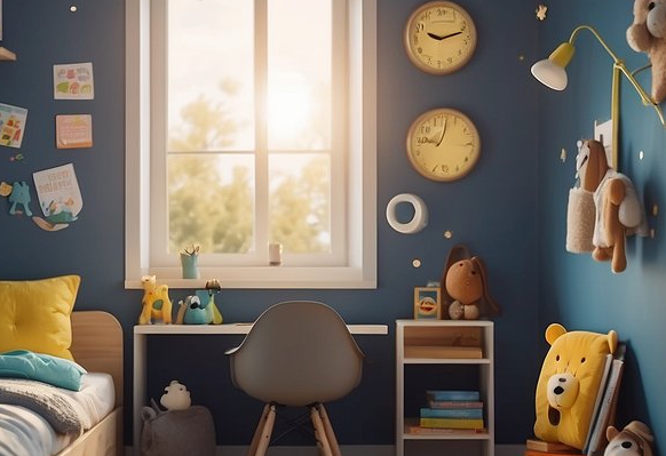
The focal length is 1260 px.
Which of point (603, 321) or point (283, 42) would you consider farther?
point (283, 42)

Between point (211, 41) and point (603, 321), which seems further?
point (211, 41)

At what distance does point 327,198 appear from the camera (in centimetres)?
528

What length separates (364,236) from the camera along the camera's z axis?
200 inches

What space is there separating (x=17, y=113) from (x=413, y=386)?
76.0 inches

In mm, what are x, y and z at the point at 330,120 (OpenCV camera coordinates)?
(-13, -454, 5318)

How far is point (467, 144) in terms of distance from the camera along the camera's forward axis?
5.10 m

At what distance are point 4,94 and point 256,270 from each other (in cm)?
124

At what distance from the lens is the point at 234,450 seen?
5.01 m

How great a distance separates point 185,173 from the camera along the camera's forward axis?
5.27 meters

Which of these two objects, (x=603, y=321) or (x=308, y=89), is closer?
(x=603, y=321)

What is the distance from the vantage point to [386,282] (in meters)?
5.10

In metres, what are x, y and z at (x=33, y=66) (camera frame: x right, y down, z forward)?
(-1.20, -0.65, 5.03)

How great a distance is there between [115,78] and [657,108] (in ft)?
7.17

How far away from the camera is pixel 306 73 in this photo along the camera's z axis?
5.31 metres

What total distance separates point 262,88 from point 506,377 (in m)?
1.56

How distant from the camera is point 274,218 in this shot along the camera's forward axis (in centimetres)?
527

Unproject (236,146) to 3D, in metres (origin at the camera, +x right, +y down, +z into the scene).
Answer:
(-0.41, -0.34, 5.30)

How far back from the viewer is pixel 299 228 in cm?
528

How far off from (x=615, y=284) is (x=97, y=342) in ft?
6.63

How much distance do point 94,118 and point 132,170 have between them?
0.26 metres
